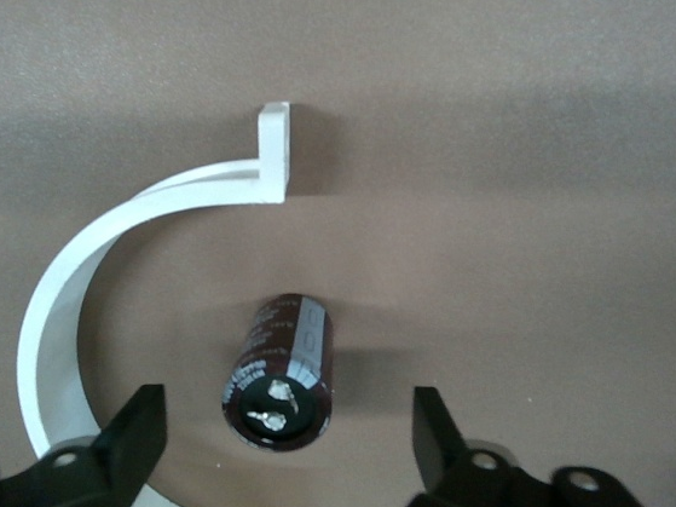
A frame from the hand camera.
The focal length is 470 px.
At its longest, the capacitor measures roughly 50 mm.
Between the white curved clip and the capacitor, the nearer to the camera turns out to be the capacitor.
